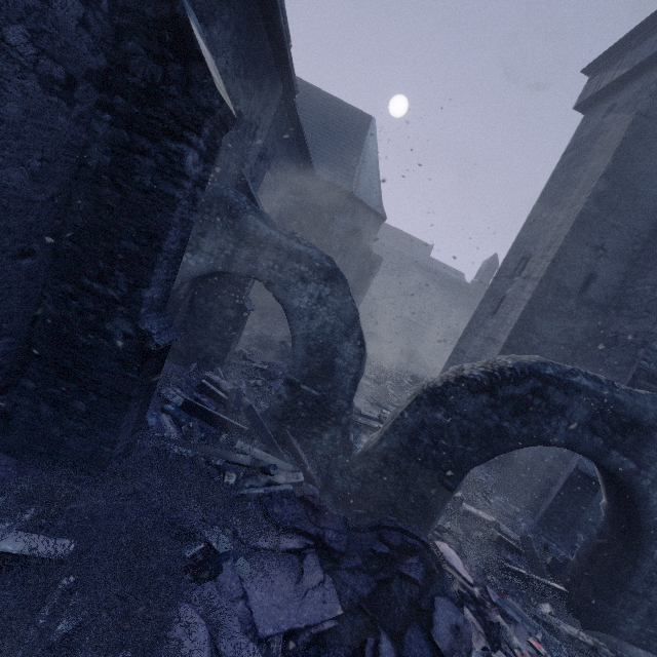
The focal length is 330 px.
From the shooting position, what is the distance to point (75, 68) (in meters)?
3.06

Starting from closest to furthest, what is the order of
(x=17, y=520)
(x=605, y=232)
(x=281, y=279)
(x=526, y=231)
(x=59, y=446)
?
1. (x=17, y=520)
2. (x=59, y=446)
3. (x=281, y=279)
4. (x=605, y=232)
5. (x=526, y=231)

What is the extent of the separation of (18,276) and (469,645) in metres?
6.65

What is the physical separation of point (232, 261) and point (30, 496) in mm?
4468

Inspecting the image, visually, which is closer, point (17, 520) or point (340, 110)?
point (17, 520)

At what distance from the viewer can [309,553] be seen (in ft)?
14.3

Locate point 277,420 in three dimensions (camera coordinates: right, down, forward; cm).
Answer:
(-104, 188, 671)

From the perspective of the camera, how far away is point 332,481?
565cm

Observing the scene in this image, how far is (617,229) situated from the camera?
10391 millimetres

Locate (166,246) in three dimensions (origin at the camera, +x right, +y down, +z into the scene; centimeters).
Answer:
(-186, -94, 379)

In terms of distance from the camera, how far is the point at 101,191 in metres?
3.56

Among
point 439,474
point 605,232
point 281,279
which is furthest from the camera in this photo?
point 605,232

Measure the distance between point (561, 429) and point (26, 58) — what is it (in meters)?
7.50

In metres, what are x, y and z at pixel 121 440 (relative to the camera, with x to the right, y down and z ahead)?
(-2.66, 1.45, 4.23)

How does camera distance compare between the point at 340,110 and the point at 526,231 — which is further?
the point at 340,110

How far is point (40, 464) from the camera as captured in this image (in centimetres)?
375

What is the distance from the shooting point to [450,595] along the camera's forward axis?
15.0ft

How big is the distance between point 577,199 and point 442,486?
1069 centimetres

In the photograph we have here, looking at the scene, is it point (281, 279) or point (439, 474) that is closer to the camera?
point (439, 474)

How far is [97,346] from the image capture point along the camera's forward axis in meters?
3.88

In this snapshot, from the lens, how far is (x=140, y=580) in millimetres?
3203

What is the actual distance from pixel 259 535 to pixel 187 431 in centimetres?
234

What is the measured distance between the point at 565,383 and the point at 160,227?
19.5 ft
